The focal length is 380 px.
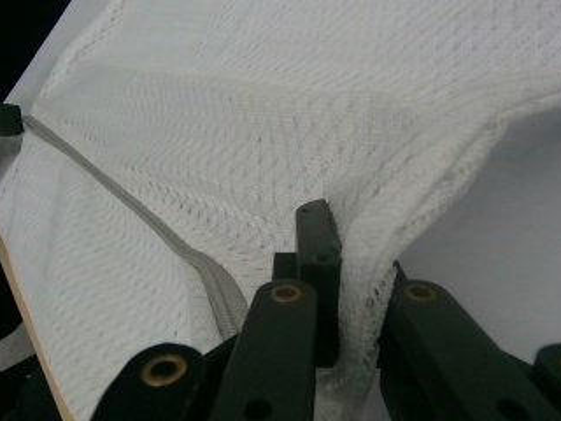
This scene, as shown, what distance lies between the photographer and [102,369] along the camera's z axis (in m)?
0.18

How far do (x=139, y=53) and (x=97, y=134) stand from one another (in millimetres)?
78

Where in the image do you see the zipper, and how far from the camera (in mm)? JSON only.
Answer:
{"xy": [139, 207], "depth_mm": 216}

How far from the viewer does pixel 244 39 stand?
9.52 inches

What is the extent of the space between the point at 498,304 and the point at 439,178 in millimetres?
52

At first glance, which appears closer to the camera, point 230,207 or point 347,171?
point 347,171

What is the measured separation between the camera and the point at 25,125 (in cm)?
37.6

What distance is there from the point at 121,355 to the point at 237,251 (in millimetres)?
75

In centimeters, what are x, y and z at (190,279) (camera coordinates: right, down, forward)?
(-4.0, 3.1, 17.3)

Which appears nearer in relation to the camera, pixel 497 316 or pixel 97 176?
pixel 497 316

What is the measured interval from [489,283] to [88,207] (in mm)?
233

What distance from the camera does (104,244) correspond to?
223mm

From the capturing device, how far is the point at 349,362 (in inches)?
3.02

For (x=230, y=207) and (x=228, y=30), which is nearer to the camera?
(x=230, y=207)

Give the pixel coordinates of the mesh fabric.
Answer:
[276, 114]

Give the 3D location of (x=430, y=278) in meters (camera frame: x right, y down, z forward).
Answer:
(0.051, 0.023, 0.128)

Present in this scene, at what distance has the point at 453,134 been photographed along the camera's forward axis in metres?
0.10

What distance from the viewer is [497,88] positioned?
4.17 inches

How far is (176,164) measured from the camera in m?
0.21
